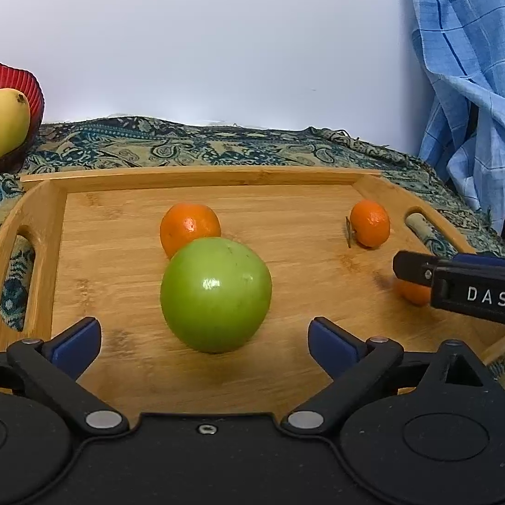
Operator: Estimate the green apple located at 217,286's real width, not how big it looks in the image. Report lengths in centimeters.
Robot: 5.6 cm
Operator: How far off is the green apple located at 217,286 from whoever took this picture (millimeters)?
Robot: 163 mm
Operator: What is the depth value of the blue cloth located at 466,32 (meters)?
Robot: 0.465 m
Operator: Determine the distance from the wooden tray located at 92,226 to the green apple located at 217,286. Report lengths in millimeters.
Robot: 141 mm
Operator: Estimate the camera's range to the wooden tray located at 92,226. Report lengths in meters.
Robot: 0.262 m
